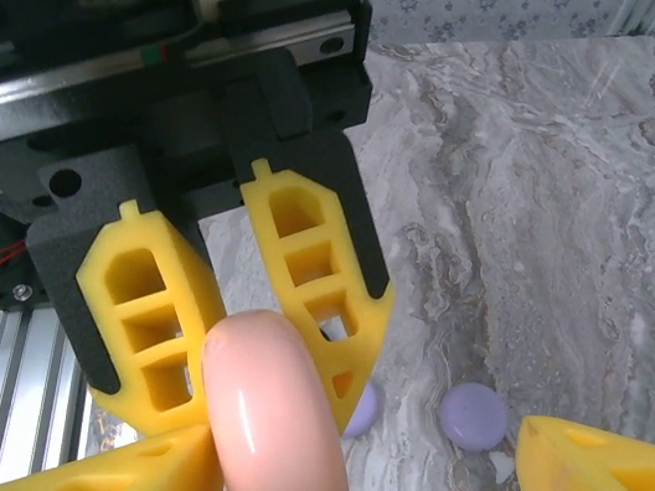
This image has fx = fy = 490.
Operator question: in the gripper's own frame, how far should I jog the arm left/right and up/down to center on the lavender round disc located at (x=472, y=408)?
right 3.1 in, then down 6.9 in
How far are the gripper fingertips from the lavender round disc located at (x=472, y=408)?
11.0 in
